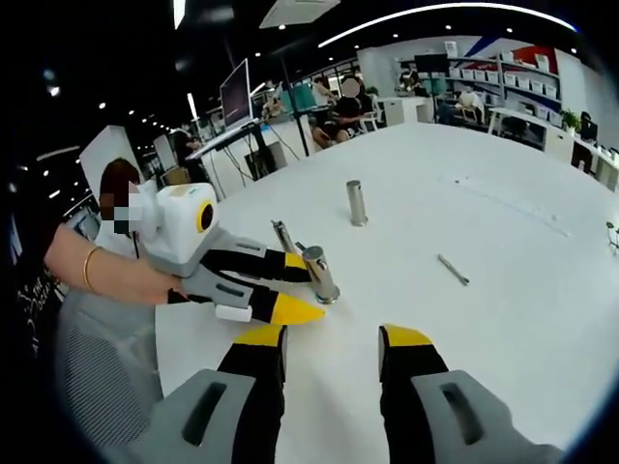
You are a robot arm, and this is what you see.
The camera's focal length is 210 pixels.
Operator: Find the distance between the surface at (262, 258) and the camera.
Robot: 20.4 centimeters
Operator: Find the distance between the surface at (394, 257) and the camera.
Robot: 23.6 centimeters
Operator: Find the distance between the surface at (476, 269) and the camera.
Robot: 18.6 centimeters
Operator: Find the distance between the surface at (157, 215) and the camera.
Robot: 12.0 centimeters
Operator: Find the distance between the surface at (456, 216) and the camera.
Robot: 26.3 centimeters
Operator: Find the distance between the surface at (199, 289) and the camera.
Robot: 14.8 centimeters
